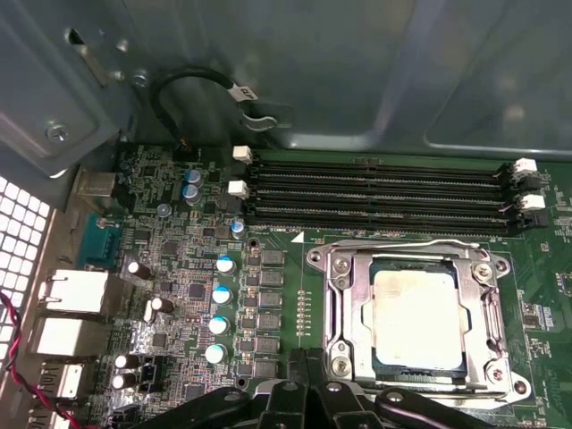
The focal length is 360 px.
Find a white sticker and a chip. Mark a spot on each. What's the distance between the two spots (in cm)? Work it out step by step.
White sticker: pixel (241, 93), depth ≈ 16.6 cm
Chip: pixel (266, 344), depth ≈ 16.1 cm
Offset in the image plane ≈ 11.7 cm
Depth offset = 16.6 - 16.1 = 0.5 cm
Straight-line distance = √(offset in the image plane² + depth offset²) = √(11.7² + 0.5²) = 11.7 cm
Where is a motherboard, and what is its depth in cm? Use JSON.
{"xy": [229, 295], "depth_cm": 16.8}
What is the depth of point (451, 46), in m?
0.135
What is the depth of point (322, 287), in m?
0.177
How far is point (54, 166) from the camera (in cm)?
14.3
